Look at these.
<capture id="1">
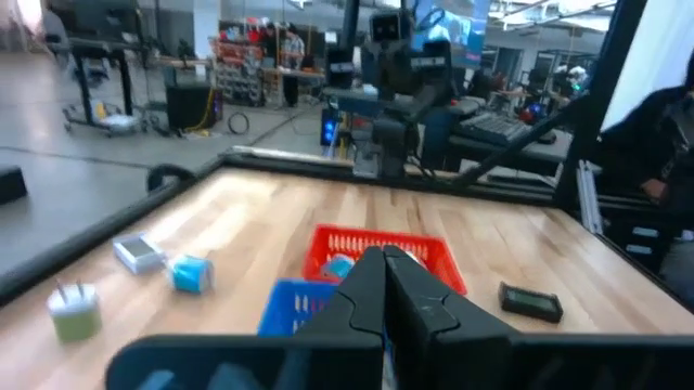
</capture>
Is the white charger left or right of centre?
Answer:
left
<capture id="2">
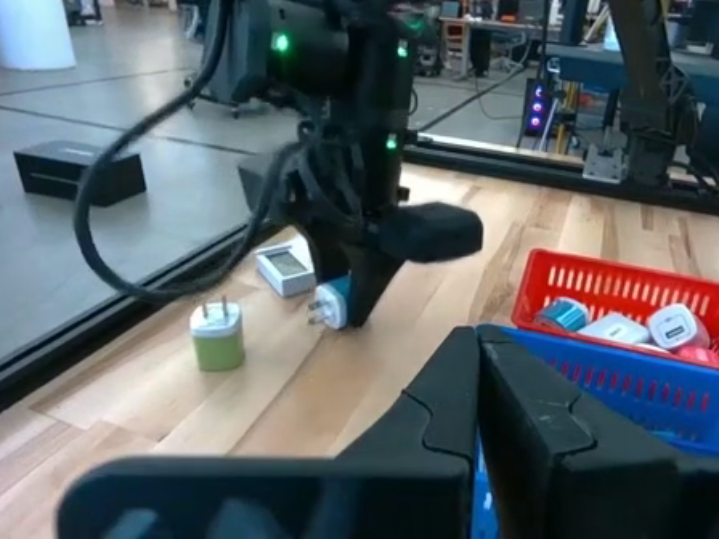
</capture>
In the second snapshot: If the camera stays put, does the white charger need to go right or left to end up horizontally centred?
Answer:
left
